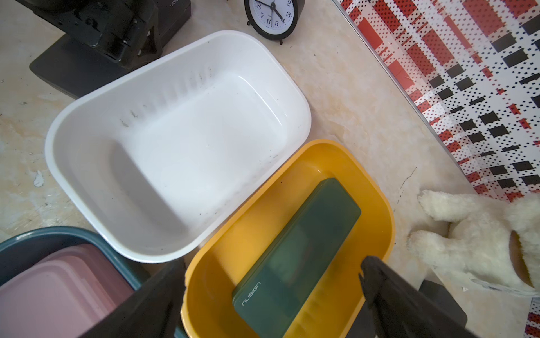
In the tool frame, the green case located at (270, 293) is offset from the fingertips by 0.2 cm left, 13.1 cm down and 7.1 cm forward.
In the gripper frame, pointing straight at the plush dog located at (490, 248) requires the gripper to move down.
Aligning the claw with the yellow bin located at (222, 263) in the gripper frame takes 6.2 cm left and 11.4 cm down.
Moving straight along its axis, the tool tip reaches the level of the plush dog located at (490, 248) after 11.9 cm.
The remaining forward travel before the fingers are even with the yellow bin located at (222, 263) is 9.4 cm.
